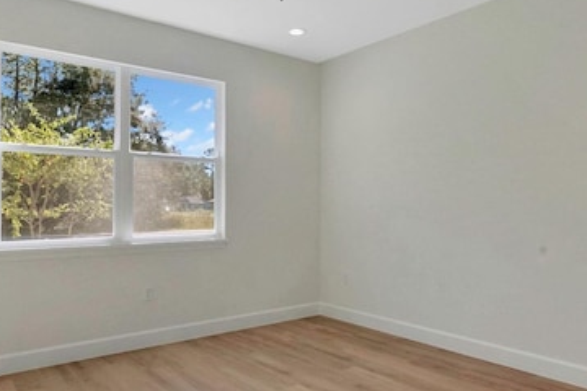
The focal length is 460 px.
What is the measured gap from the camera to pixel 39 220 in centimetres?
356

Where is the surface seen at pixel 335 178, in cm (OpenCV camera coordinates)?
(46, -19, 492)

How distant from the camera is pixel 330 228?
16.2ft

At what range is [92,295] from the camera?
3692mm

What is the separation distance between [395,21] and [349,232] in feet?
6.80

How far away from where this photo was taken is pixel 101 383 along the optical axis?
3128 mm

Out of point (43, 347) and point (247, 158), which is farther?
point (247, 158)

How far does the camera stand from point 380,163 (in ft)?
14.5

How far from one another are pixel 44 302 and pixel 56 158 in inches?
42.7

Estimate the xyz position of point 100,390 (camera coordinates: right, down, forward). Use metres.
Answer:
(-1.24, 1.26, 3.02)

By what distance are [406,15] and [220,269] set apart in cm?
282

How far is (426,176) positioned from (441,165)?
18cm

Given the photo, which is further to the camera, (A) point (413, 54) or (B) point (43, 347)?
(A) point (413, 54)

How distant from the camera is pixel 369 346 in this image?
3882 mm

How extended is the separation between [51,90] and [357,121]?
9.02 feet

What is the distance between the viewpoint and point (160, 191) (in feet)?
13.6

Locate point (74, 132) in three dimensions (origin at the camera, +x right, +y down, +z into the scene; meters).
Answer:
(-1.73, -0.50, 3.72)

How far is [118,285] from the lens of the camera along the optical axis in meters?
3.81

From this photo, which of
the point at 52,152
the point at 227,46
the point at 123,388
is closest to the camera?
the point at 123,388

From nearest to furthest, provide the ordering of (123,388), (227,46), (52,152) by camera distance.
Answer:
(123,388)
(52,152)
(227,46)

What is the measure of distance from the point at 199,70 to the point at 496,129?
266 cm

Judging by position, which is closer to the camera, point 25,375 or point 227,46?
point 25,375

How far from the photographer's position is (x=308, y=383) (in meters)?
3.08
